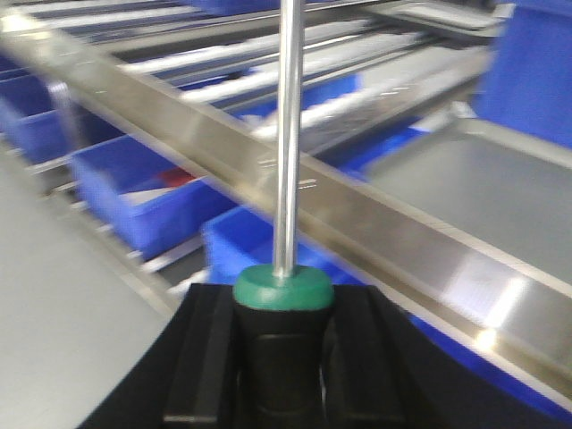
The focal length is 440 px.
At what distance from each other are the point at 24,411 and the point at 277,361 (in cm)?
123.9

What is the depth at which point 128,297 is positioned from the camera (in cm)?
131.0

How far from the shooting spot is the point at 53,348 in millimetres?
1202

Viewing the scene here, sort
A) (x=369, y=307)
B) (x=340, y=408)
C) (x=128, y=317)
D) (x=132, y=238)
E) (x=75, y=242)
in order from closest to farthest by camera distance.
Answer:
(x=340, y=408) < (x=369, y=307) < (x=132, y=238) < (x=128, y=317) < (x=75, y=242)

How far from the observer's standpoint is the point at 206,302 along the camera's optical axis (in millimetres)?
104

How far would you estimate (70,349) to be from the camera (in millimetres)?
1166

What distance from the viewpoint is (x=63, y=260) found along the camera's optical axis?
1.44 meters

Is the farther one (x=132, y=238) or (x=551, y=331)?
(x=132, y=238)

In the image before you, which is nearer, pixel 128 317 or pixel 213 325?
pixel 213 325

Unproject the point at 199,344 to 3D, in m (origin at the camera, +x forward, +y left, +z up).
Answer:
(0.089, 0.017, -0.029)

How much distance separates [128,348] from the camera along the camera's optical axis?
116.1cm

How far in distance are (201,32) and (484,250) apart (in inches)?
28.25

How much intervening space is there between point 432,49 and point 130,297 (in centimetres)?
104.7

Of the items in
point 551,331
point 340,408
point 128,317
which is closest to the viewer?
point 340,408

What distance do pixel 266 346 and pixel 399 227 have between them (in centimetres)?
30.0

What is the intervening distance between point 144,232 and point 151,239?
0.03 meters

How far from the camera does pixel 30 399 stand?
1.09 metres

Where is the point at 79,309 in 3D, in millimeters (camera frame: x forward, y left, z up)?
(1303, 607, -323)

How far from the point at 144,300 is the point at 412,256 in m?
1.04

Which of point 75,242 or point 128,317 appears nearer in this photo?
point 128,317

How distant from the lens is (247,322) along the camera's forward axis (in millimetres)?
102

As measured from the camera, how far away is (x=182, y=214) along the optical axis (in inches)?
44.01

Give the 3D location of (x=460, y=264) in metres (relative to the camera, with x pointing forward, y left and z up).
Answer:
(0.359, -0.141, -0.052)
